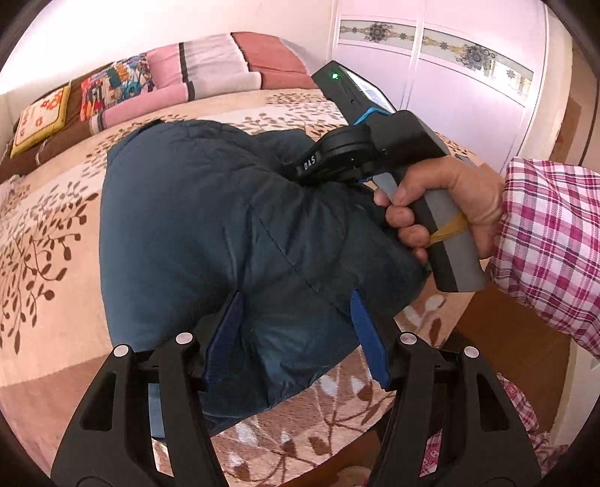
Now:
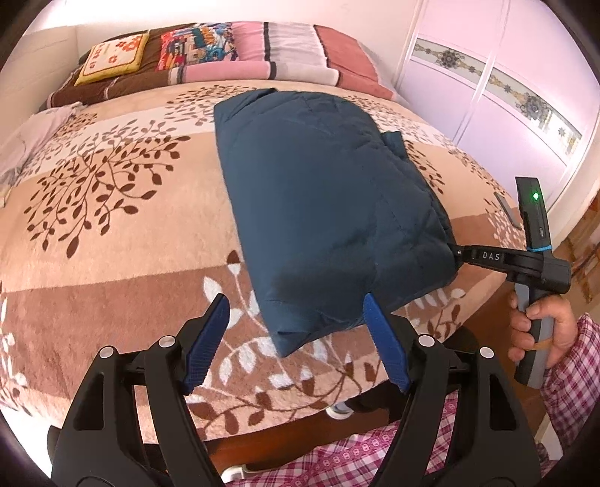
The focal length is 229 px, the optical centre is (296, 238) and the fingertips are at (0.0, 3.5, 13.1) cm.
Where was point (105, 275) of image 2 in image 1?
[42, 369]
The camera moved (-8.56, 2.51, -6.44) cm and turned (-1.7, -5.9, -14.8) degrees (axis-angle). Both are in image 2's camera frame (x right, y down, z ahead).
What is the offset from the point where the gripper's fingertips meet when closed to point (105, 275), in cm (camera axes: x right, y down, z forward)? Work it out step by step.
Same point in image 1: (42, 369)
Lens distortion: too large to triangulate
Depth by eye ≈ 18.8 cm
Right of the camera ≈ -21.5 cm
Down from the camera ≈ 4.2 cm
Offset = (right, down, depth) − fingertips = (-21.5, 4.2, 18.8) − (0.0, 3.5, 13.1) = (-21.5, 0.7, 5.7) cm
Would the fingertips close on that exact spot? no
